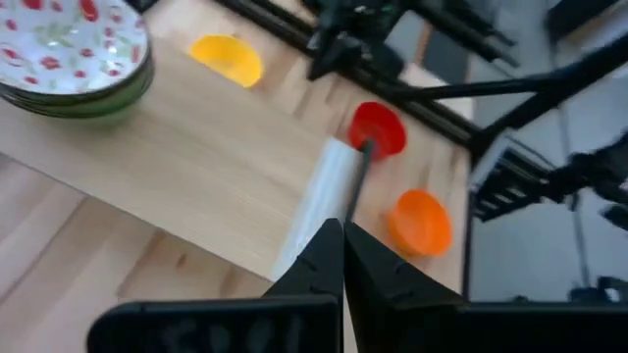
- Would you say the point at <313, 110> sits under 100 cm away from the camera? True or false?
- true
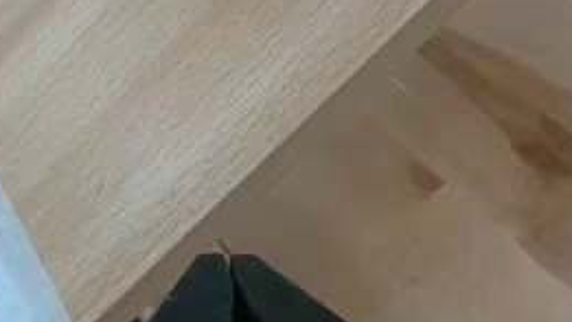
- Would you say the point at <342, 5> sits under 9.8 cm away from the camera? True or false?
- false
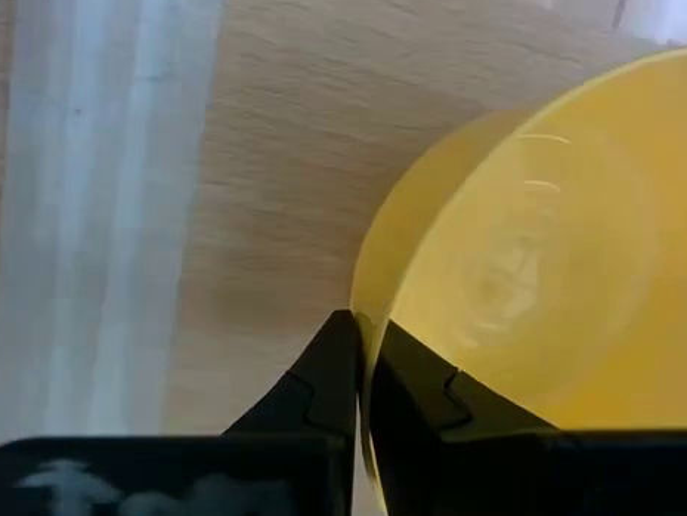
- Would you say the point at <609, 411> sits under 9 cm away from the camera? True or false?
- false
